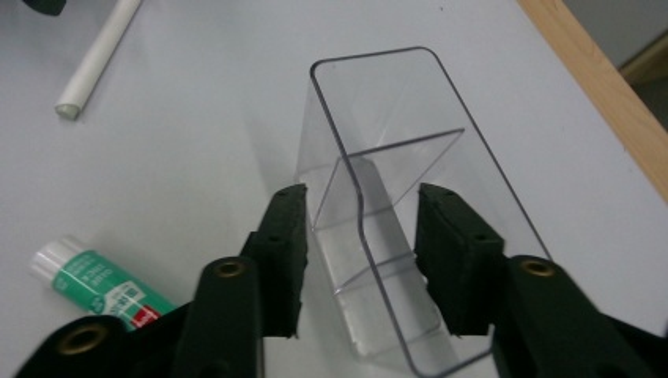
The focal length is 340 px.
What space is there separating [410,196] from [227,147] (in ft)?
0.43

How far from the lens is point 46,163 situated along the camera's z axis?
0.21 meters

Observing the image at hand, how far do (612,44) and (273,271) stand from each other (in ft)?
5.07

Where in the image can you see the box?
(394, 158)

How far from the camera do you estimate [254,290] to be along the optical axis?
6.3cm

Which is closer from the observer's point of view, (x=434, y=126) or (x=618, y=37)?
(x=434, y=126)

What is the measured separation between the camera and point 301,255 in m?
0.09

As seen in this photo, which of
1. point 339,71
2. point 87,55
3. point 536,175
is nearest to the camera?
point 339,71

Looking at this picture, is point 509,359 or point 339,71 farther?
point 339,71

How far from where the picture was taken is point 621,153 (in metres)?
0.29

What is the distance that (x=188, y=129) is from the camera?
23.2 cm

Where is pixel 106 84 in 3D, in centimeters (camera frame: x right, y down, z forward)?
(-15.7, -7.2, 23.5)

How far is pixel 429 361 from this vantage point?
19.9cm

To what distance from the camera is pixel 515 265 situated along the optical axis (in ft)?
0.23

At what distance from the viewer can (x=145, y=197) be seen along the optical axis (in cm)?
20.9

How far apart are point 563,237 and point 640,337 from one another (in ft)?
0.74

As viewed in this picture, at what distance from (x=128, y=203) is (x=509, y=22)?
37.4 cm

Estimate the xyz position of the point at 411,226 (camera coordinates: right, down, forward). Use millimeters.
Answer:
(53, 25, 233)
